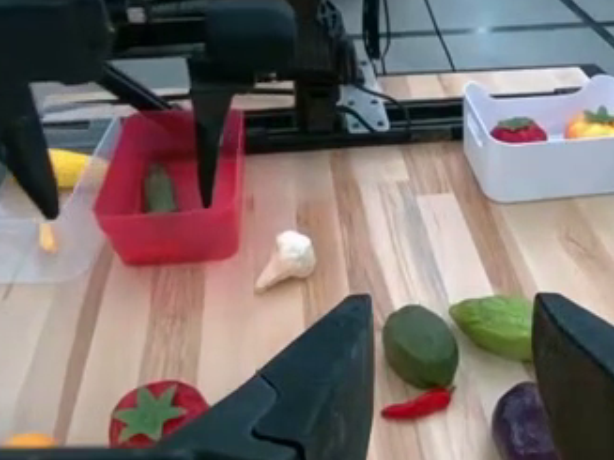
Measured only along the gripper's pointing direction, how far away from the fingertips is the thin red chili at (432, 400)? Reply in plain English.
The approach depth from the fingertips to the thin red chili at (432, 400) is about 0.291 meters.
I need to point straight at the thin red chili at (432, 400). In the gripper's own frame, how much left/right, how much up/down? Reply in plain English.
Aligning the claw with the thin red chili at (432, 400) in the gripper's own frame takes 0.014 meters right and 0.238 meters down.
